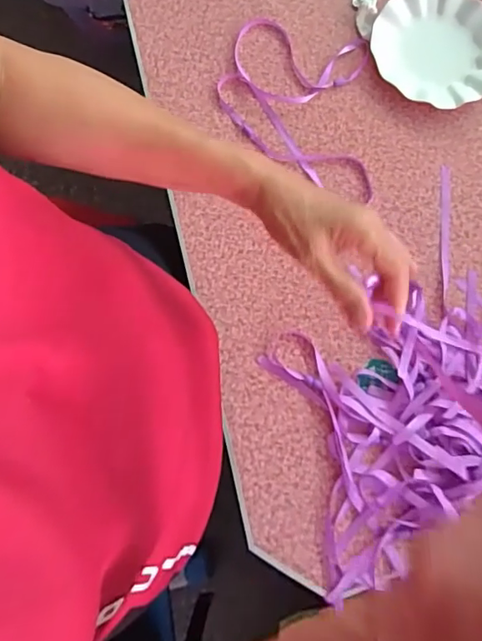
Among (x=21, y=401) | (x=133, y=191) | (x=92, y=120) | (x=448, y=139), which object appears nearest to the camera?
(x=21, y=401)

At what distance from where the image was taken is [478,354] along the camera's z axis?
59.1 centimetres

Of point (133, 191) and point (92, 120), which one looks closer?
point (92, 120)

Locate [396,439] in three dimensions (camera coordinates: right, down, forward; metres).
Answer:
(0.176, 0.113, 0.603)

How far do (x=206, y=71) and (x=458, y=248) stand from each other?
0.413 meters

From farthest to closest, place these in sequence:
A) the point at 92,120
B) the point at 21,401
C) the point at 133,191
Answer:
the point at 133,191
the point at 92,120
the point at 21,401

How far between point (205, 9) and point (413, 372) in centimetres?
56.5

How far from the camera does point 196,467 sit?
489 millimetres

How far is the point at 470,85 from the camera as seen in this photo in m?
0.586

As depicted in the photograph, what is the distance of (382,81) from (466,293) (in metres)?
0.299

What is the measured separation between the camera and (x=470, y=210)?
23.63 inches

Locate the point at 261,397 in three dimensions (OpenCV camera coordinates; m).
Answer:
(0.029, 0.069, 0.629)

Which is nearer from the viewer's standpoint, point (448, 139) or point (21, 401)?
point (21, 401)

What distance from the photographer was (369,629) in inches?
10.43

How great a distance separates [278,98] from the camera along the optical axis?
62.3 cm

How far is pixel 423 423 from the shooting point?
0.595 metres

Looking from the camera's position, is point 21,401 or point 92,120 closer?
point 21,401

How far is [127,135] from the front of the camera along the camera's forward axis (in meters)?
0.364

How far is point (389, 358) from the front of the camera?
0.605 m

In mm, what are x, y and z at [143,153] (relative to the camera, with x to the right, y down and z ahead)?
(-72, -129, 368)

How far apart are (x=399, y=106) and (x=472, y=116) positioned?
9.9cm

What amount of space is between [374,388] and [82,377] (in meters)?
0.413

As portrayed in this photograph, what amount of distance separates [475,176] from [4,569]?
0.602 metres
